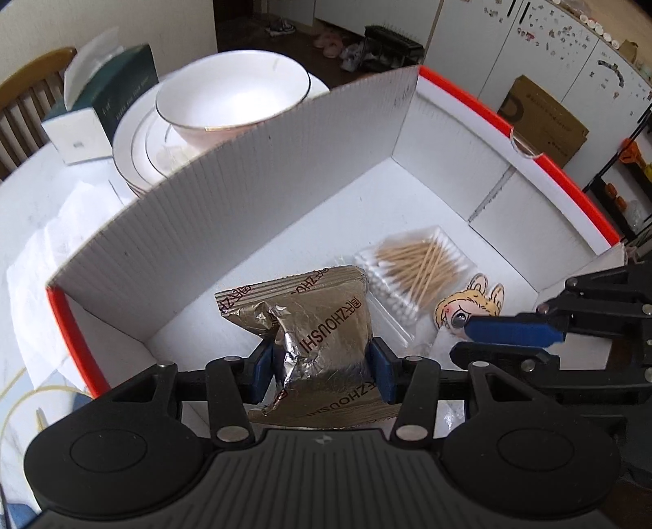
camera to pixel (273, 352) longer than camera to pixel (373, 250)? No.
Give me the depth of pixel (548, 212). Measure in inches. Approximately 7.2 in.
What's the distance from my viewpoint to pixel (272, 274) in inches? Approximately 8.7 in.
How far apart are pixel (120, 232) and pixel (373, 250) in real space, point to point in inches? Approximately 6.3 in.
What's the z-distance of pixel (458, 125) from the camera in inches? Approximately 7.9 in.
